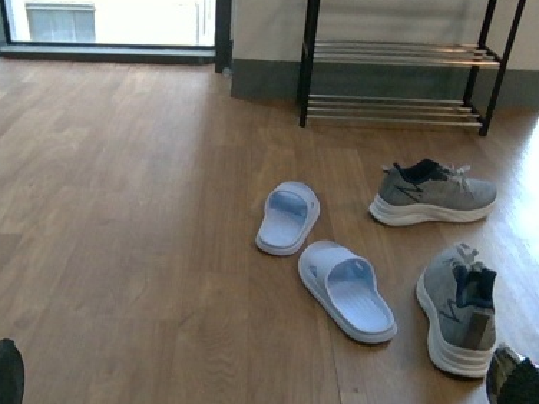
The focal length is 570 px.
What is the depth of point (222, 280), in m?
0.96
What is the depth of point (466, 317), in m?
0.78
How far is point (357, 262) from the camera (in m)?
0.93
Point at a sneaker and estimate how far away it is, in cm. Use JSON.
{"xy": [423, 192], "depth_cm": 109.1}
